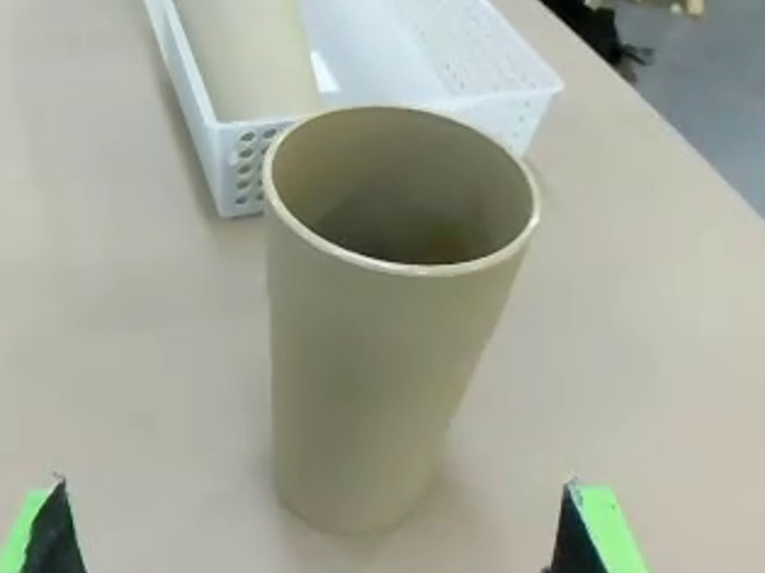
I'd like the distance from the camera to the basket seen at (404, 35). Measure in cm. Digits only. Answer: 68.2
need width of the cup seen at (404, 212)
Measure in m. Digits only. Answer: 0.073
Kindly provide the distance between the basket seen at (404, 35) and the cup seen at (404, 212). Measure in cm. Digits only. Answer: 39.6
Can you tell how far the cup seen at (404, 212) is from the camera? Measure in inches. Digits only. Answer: 12.6
